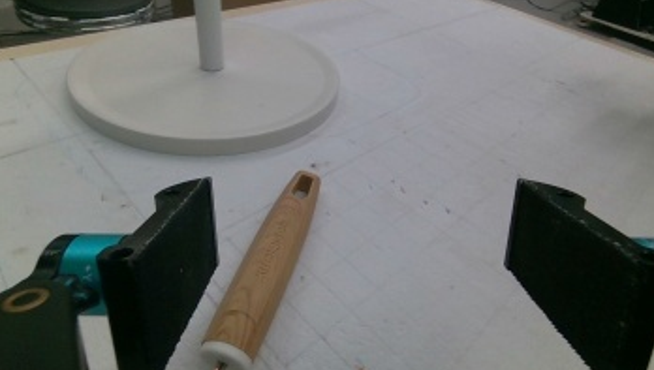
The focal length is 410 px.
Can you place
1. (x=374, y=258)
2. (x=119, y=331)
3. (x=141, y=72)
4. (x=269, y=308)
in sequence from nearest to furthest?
(x=119, y=331) < (x=269, y=308) < (x=374, y=258) < (x=141, y=72)

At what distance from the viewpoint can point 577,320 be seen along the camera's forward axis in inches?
3.15

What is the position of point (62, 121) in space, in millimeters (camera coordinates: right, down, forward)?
(-177, -43, 269)

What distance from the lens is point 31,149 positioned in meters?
0.244

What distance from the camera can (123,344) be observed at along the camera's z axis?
69 mm

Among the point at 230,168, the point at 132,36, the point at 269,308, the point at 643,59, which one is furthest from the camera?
the point at 643,59

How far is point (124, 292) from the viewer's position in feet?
0.220

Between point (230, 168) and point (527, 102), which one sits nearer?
point (230, 168)

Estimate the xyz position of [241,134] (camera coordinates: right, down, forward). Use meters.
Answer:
(-0.056, -0.033, 0.264)

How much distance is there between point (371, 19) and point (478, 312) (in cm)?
40.1

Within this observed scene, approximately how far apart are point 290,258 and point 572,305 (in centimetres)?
12.7

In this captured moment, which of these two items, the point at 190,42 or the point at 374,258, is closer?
the point at 374,258

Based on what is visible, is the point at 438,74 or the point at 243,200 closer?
the point at 243,200

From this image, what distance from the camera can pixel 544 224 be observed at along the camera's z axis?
9.1 centimetres

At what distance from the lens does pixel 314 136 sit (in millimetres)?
294

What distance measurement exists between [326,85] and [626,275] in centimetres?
28.7

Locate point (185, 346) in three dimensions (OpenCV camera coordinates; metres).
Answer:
(-0.058, 0.066, 0.167)

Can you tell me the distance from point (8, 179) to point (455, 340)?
0.250 meters

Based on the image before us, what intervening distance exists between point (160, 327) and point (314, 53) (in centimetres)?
33.7

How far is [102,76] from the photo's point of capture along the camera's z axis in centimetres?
29.9

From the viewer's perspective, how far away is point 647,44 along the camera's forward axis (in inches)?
104.55

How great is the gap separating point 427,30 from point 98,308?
497 millimetres

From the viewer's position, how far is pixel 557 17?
2918 millimetres
